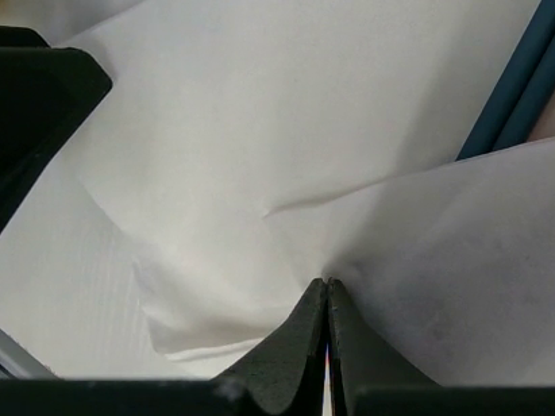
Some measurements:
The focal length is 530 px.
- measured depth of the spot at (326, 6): 122 millimeters.
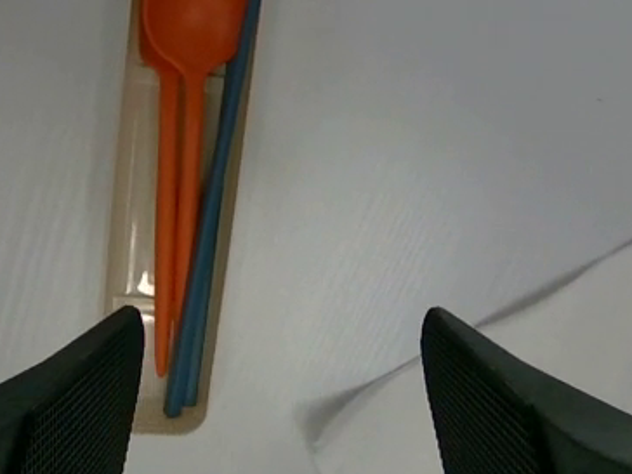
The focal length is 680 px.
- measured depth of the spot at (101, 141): 270 millimeters.
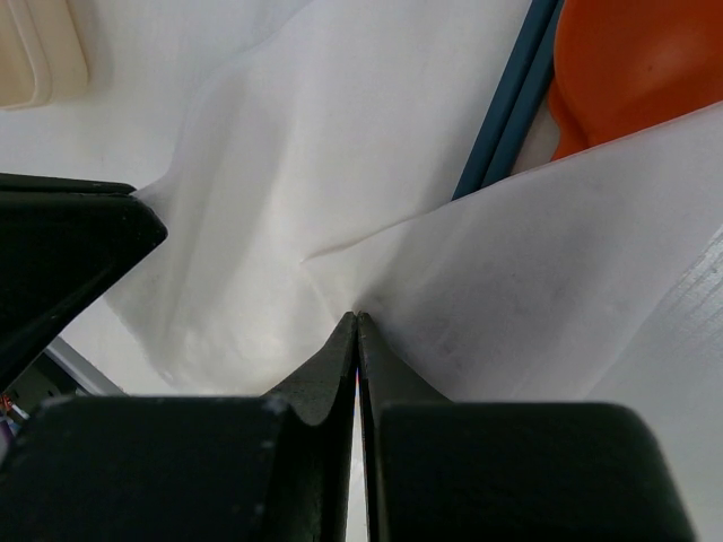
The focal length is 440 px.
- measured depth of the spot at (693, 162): 88 millimeters.
